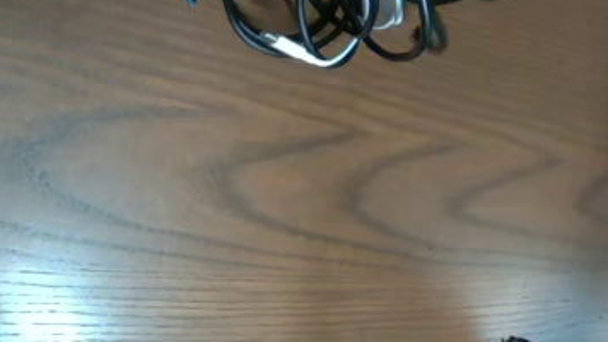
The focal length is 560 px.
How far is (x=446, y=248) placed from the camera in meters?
0.437

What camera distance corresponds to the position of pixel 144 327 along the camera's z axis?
1.076ft

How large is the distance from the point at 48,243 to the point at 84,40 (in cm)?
11.1

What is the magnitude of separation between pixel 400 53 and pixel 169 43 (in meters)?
0.151

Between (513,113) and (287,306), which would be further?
(513,113)

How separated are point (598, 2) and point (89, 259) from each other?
0.405 m

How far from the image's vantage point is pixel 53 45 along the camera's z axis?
261mm

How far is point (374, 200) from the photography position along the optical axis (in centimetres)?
39.0

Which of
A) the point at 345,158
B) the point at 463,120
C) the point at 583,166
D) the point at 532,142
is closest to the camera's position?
the point at 345,158

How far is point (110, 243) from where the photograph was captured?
30.3 centimetres

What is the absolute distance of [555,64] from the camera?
17.30 inches

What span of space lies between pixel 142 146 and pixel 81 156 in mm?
34

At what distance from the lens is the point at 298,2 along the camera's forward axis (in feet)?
1.013

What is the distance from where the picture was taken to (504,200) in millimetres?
454

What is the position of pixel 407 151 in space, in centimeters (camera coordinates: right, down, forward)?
(6.8, -1.3, 39.2)

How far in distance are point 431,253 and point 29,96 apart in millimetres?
302

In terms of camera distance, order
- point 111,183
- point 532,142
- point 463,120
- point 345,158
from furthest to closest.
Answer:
1. point 532,142
2. point 463,120
3. point 345,158
4. point 111,183

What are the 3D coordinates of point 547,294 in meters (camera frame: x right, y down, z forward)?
(0.208, 0.108, 0.515)

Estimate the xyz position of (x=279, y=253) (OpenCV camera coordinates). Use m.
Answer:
(-0.017, 0.054, 0.363)

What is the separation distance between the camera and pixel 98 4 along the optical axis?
0.875 ft

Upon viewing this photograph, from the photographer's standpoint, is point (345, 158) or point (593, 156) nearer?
point (345, 158)

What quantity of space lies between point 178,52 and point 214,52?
21 mm

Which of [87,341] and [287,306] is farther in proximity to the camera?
[287,306]
